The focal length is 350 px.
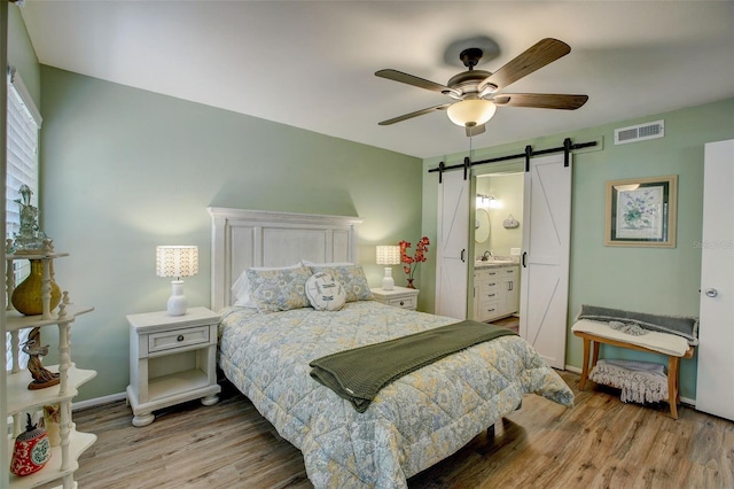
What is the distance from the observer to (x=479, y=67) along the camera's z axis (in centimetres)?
231

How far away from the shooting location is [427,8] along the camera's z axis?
5.71 feet

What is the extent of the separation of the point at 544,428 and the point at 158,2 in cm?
348

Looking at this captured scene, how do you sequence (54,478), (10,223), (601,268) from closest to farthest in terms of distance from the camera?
(54,478) < (10,223) < (601,268)

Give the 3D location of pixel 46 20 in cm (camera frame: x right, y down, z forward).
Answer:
(-177, -124, 192)

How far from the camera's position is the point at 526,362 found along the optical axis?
91.3 inches

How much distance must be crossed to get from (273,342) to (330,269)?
131 centimetres

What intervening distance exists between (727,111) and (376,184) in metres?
3.25

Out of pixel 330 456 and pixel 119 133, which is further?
pixel 119 133

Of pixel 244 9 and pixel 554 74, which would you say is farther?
pixel 554 74

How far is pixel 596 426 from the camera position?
2502 millimetres

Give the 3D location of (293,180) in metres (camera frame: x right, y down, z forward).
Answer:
(-0.78, -0.68, 3.68)

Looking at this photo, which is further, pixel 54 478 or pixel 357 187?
pixel 357 187

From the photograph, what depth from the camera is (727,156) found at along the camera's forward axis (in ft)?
8.59

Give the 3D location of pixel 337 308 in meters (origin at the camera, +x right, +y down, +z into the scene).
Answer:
(-0.25, 0.55, 3.02)

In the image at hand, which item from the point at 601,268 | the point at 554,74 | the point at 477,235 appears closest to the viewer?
the point at 554,74

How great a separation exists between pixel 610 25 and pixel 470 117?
82 cm

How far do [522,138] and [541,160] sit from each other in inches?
13.3

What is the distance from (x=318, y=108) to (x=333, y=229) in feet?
4.31

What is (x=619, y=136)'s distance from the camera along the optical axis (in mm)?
3287

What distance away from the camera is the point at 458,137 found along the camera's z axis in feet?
12.9

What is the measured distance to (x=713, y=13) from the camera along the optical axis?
1.74m

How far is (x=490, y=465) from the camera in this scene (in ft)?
6.67
